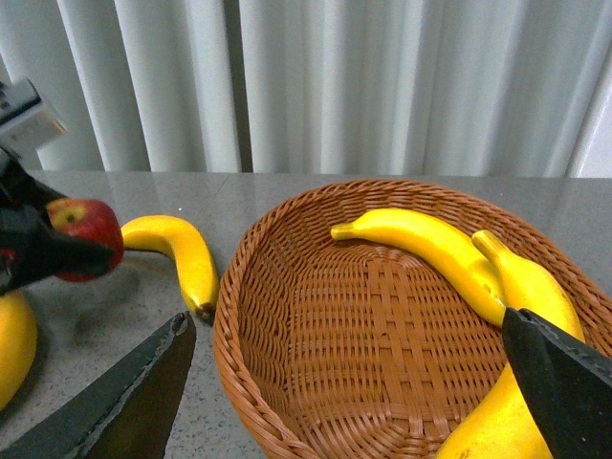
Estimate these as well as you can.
Let me know the depth of point (23, 24). In millimeters, please. A rough figure will do. Spell it out.
Five hundred thirty millimetres.
From the camera, how far is point (174, 151)? In millimeters, please. A rough figure will do. Spell it out.
Six hundred thirty-one millimetres.
How far does the camera sit from point (497, 24)? In millimeters, please. A rough figure will do. Spell it out.
Five hundred eighteen millimetres.
Tell me the distance from the camera to point (216, 52). In millimeters, please. A rough figure will do. Spell it out.
Five hundred thirty-four millimetres.
Find the real distance, not the image one, between point (174, 151) and point (120, 245). In millimeters, please. A rough figure will do. Spell it out.
Three hundred fifty-three millimetres.
How far does point (422, 227) lie from the point of view of this shot? In millimeters, please. A rough figure will do. Spell it out.
Three hundred sixty-five millimetres.
I'd like to know the distance between point (23, 24) and point (422, 227). In millimeters, please. A rough figure will do. Spell it out.
Six hundred seven millimetres.
Find the depth of point (120, 245). In millimeters, please. A rough figure will do. Spell it out.
Three hundred sixteen millimetres.
